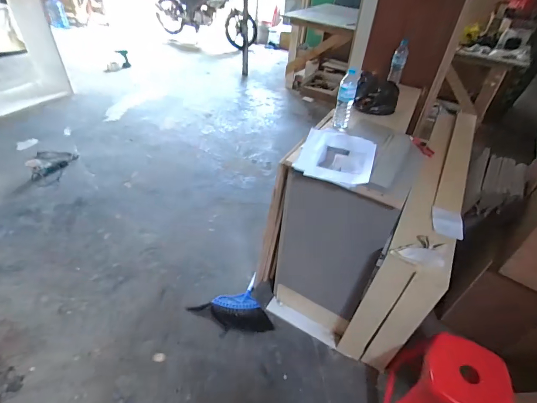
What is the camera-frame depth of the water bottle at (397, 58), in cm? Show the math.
Opposite edges: (406, 38), (391, 81)
True size parallel to the image plane ≈ 23.1 cm
Size in pixels = √((406 - 391)² + (81 - 38)²) = 46 px
Focal length ≈ 310 px
Distance = focal length × true size / size in pixels = 310 × 23.1 / 46 = 155.7 cm
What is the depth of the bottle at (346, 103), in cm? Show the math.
Opposite edges: (353, 68), (337, 130)
True size parallel to the image plane ≈ 25.5 cm
Size in pixels = √((353 - 337)² + (130 - 68)²) = 64 px
Distance = focal length × true size / size in pixels = 310 × 25.5 / 64 = 123.5 cm
